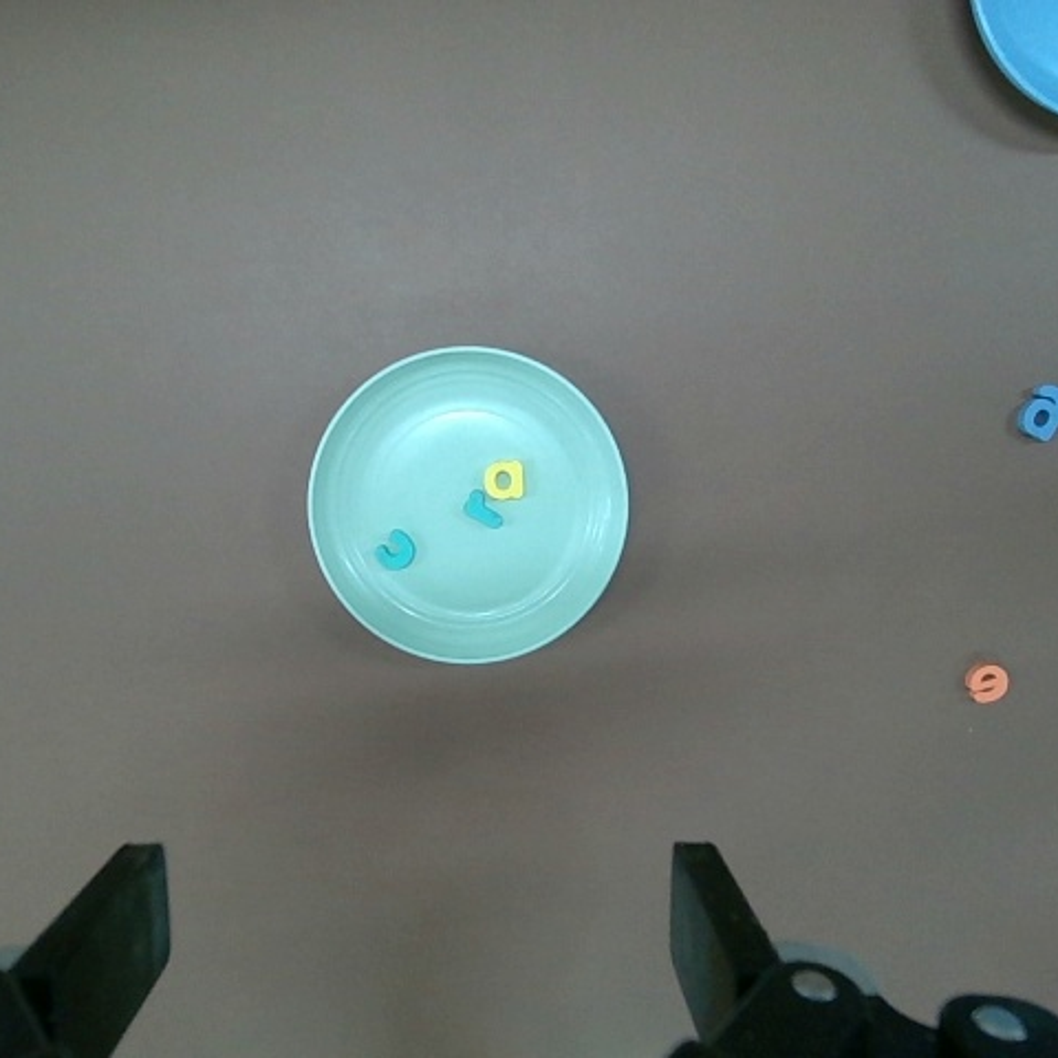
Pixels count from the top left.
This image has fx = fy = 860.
**9.8 cm of clearance, enough for the green plate? Return a boolean.**
false

**Estimate how far from the lens the green plate is. No need to be exact.**
around 54 cm

